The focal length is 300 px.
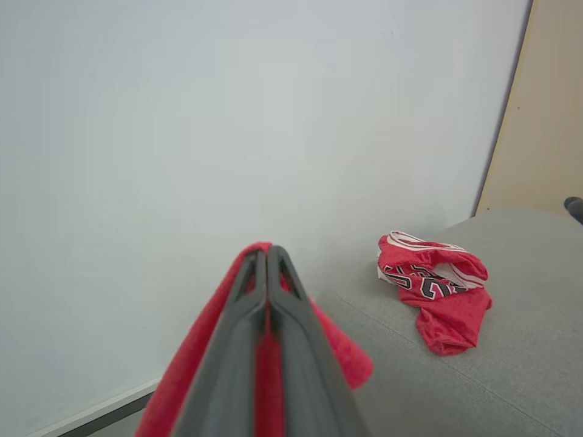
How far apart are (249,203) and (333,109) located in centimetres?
33.0

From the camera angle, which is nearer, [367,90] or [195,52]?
[195,52]

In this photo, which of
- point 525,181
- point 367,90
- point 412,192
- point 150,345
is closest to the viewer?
point 150,345

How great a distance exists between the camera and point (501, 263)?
2.166 feet

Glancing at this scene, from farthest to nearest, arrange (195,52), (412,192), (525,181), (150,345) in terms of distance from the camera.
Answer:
(525,181), (412,192), (150,345), (195,52)

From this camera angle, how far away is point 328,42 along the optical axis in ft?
2.312

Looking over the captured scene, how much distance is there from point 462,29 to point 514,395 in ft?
3.698

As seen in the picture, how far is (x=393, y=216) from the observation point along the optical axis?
1.129 m

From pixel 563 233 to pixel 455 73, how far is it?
637 millimetres

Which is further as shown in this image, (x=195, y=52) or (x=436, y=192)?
(x=436, y=192)

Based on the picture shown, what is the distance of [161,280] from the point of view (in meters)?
0.586

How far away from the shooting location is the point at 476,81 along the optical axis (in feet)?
4.040

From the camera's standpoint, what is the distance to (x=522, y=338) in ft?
1.517

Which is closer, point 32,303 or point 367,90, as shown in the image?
point 32,303

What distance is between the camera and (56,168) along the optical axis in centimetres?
41.8

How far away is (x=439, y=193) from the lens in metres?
1.327

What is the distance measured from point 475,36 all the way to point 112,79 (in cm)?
124.4

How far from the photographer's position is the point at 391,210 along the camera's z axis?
3.632 feet

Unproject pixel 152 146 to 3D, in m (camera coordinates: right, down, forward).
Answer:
(-0.249, -0.130, 0.508)

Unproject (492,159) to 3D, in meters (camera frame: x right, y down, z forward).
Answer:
(0.951, -0.277, 1.492)

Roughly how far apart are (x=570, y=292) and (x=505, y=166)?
1.089m

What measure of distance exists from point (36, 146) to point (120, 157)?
120 mm

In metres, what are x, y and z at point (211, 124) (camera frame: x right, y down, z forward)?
(-0.156, -0.185, 0.571)
